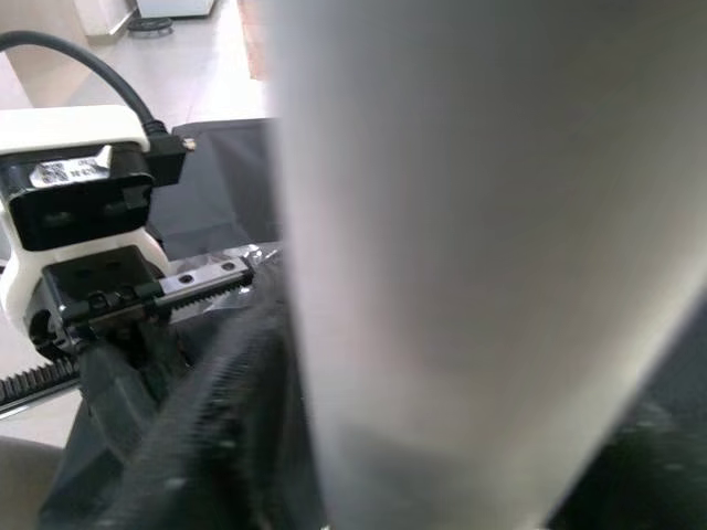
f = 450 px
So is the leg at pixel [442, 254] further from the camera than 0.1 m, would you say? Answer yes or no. No
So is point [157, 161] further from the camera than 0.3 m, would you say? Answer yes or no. No
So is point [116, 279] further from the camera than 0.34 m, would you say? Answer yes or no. No
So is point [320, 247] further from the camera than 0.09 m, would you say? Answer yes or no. No
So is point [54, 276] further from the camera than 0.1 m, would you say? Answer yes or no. Yes
